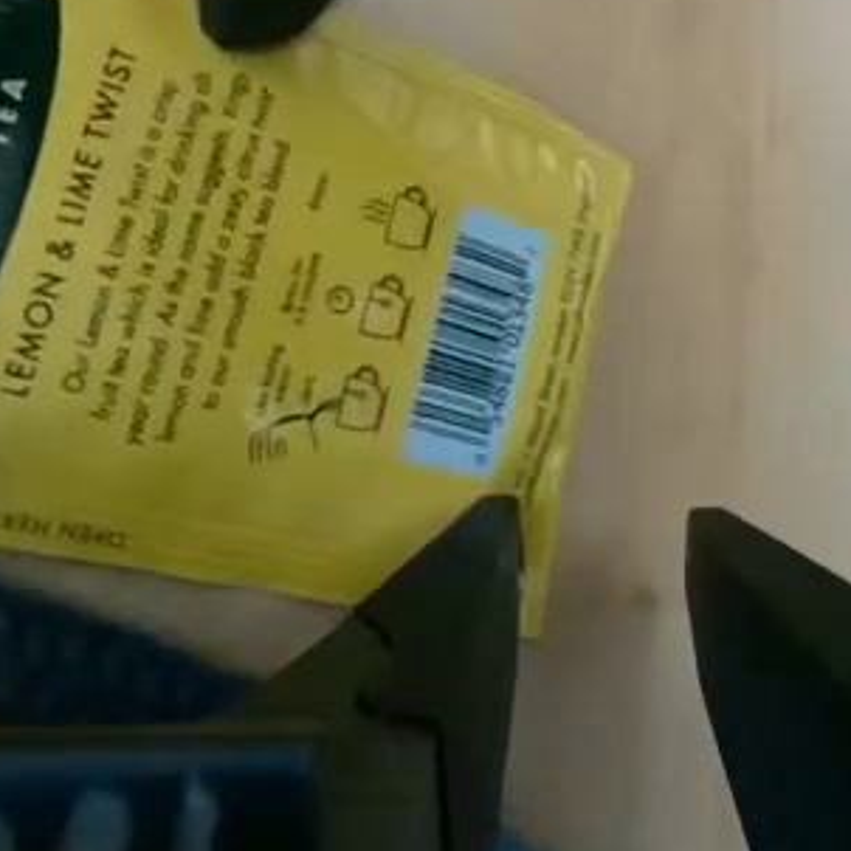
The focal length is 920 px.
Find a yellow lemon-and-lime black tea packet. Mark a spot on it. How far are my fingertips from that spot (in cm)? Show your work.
Where the fingertips would meet: at (608, 542), depth: about 11.0 cm
Yellow lemon-and-lime black tea packet: at (224, 291), depth: about 9.4 cm
Ahead = object depth - fingertip depth = 9.4 - 11.0 = -1.6 cm
Right of the fingertips: about -4.1 cm
Down from the fingertips: about -2.9 cm
Straight-line distance = sqrt(ahead^2 + right^2 + down^2) = sqrt((-1.6)^2 + (-4.1)^2 + (-2.9)^2) = 5.3 cm
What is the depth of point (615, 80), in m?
0.124
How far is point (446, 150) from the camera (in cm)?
10.9
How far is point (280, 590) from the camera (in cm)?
9.3
